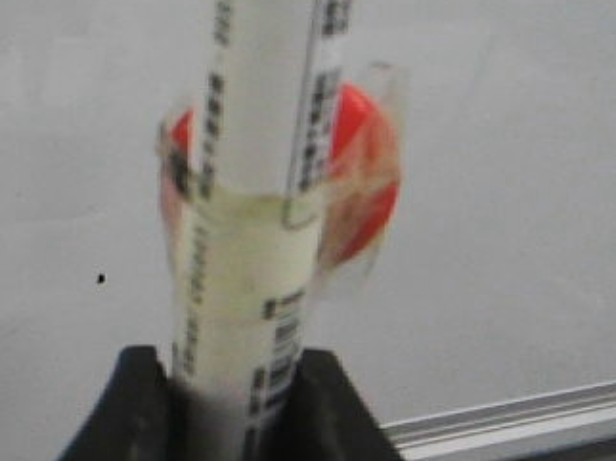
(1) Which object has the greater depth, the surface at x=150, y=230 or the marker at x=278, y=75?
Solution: The surface at x=150, y=230.
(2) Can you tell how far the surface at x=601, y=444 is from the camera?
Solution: 329mm.
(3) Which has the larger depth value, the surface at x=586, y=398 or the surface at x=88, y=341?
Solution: The surface at x=586, y=398.
